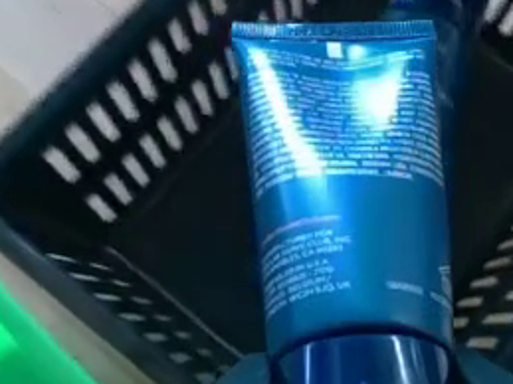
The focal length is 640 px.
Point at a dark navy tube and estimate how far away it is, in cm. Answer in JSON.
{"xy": [337, 76], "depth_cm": 12.3}
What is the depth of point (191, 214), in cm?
18.2
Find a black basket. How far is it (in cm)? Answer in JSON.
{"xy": [107, 194], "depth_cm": 16.3}
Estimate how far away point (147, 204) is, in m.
0.178
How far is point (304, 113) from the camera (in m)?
0.119
